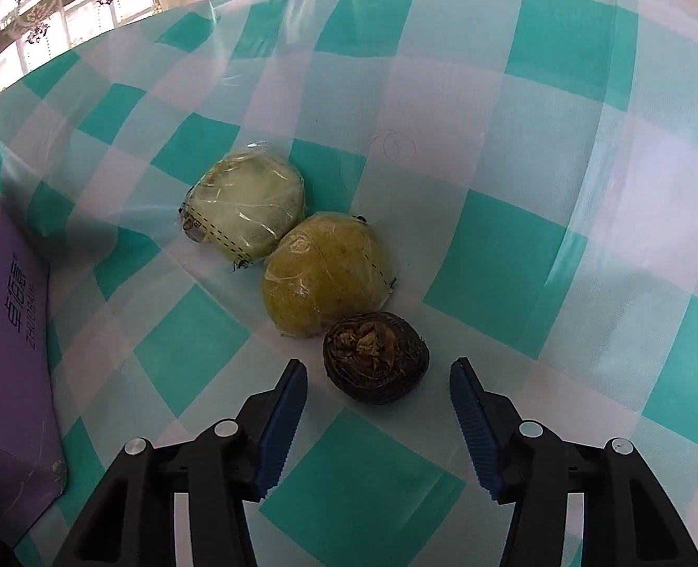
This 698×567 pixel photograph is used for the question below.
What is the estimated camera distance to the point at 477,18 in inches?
4.05

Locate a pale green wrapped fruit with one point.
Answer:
[248, 207]

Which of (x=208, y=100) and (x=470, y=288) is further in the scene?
(x=208, y=100)

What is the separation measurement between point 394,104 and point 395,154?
2.6 cm

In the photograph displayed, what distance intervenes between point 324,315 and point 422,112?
0.10 metres

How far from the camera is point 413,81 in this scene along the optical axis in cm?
13.1

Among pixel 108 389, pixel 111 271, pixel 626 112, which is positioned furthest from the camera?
pixel 111 271

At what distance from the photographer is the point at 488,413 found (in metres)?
0.08

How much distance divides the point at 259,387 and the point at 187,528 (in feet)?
0.25

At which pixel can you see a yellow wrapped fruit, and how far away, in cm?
[323,275], 12.9 cm

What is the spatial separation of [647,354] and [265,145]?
23.7 centimetres

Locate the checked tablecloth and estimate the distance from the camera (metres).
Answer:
(533, 254), 0.116 metres

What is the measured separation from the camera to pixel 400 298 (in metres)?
0.14

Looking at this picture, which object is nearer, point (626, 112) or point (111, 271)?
point (626, 112)

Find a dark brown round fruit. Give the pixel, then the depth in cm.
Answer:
[376, 356], 11.2 cm

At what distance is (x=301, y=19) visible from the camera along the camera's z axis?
0.16 meters

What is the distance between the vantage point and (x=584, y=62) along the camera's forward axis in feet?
0.27

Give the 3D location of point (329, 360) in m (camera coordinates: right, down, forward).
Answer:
(-0.008, 0.029, 0.117)

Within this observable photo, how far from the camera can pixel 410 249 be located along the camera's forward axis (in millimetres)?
148

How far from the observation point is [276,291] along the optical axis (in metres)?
0.14

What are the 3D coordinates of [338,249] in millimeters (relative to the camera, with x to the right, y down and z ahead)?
(-4, -14, 131)
